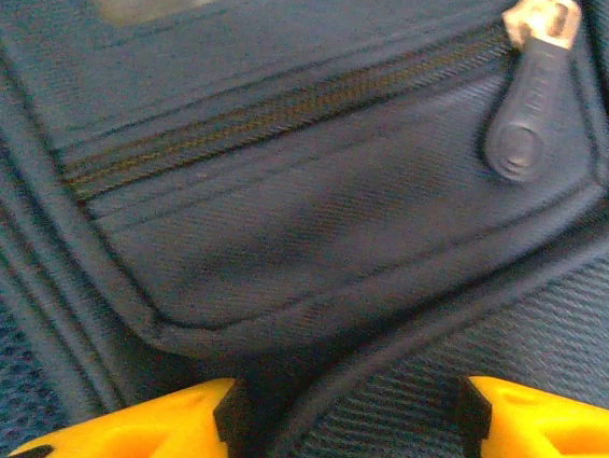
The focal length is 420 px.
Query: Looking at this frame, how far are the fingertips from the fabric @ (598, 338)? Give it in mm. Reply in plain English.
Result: The fingertips are 61 millimetres from the fabric @ (598, 338).
